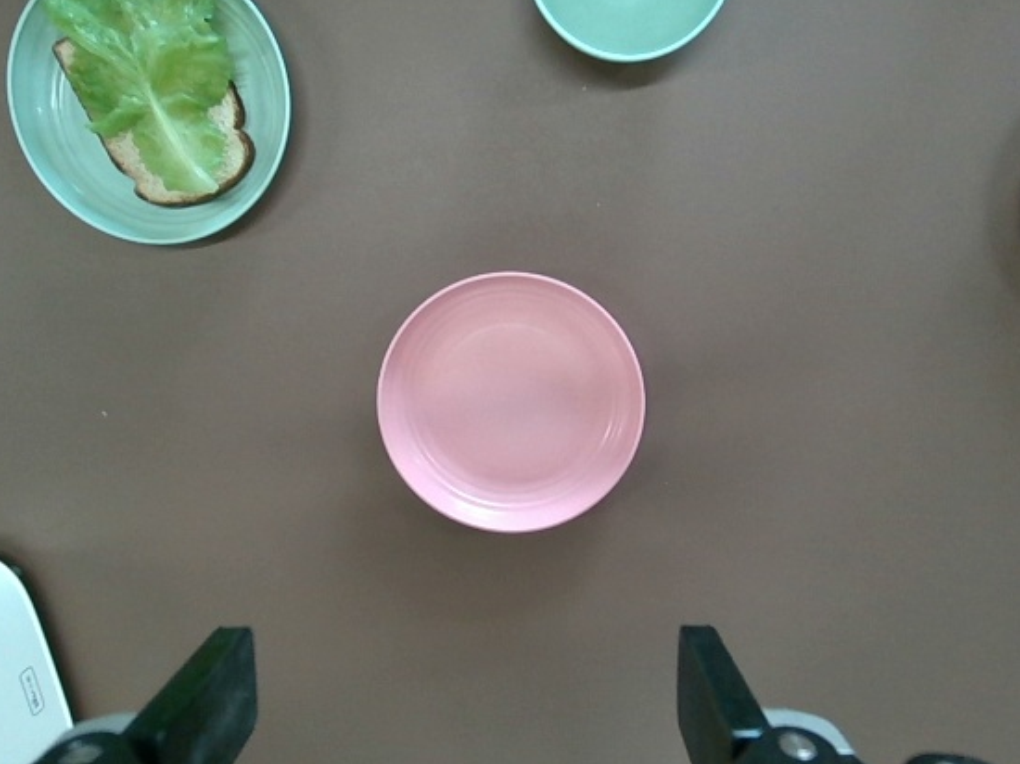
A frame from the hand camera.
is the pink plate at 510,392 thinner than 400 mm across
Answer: Yep.
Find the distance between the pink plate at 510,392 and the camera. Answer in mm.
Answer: Close to 551 mm.
